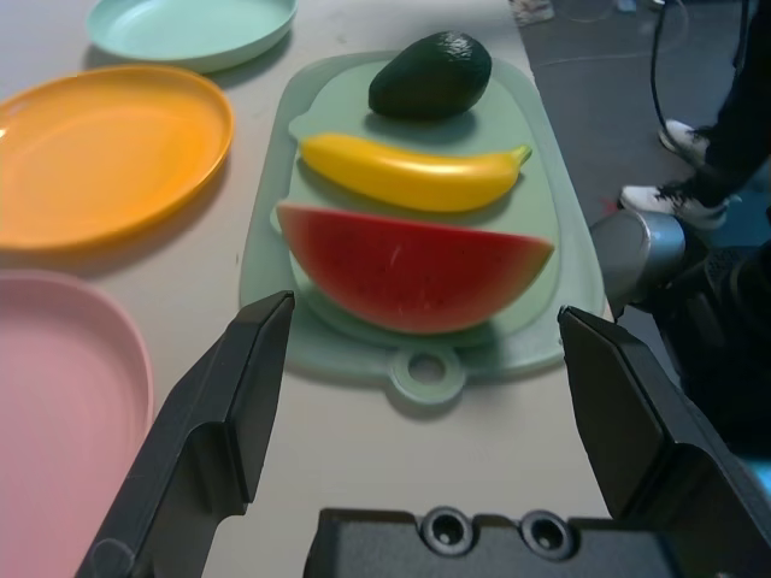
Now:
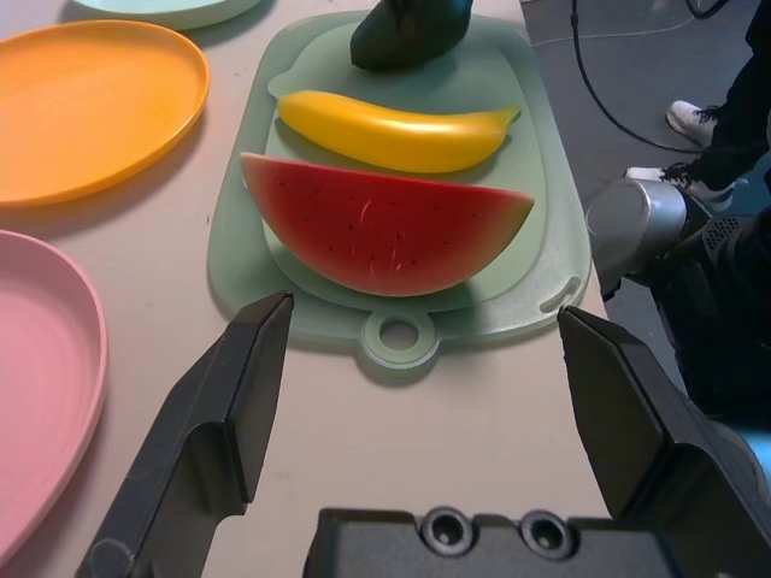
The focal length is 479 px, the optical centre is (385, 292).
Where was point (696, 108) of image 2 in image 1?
[689, 128]
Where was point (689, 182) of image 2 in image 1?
[684, 200]
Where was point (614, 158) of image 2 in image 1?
[612, 177]
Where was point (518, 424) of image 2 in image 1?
[543, 454]
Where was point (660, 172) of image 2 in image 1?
[655, 191]
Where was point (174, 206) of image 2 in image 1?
[204, 246]
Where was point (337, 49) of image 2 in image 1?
[352, 90]
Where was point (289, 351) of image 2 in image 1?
[322, 384]
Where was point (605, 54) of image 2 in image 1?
[599, 77]
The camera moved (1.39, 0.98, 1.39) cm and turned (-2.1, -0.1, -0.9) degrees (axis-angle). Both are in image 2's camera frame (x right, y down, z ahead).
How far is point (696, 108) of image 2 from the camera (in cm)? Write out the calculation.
In image 1: (689, 128)
Lens distortion: small
Without the rotation = (689, 128) rotated by (2.1, 0.1, 0.9) degrees = (697, 113)
Parallax in y = 113 - 108 = 5 px, too small to triangulate
Estimated depth ≈ 162.5 cm
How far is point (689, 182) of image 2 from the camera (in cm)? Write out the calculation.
In image 1: (684, 200)
Lens distortion: small
Without the rotation = (684, 200) rotated by (2.1, 0.1, 0.9) degrees = (689, 186)
Parallax in y = 186 - 182 = 4 px, too small to triangulate
Estimated depth ≈ 147.6 cm
